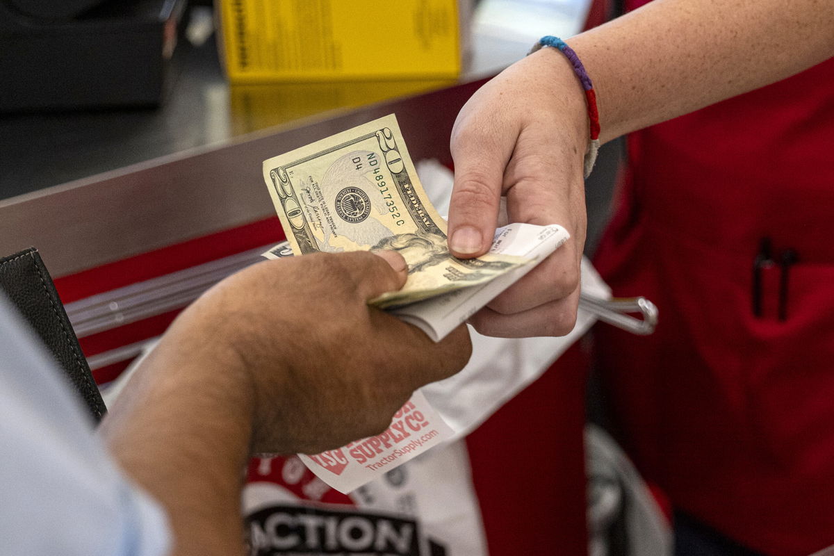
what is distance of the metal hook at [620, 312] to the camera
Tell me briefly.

Roughly 73.8 cm from the viewpoint.

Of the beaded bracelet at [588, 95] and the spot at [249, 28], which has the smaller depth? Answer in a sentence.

The beaded bracelet at [588, 95] is in front.

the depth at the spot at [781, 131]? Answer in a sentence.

It's 66.1 cm away.

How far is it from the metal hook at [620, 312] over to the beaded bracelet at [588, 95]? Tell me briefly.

18.4 cm

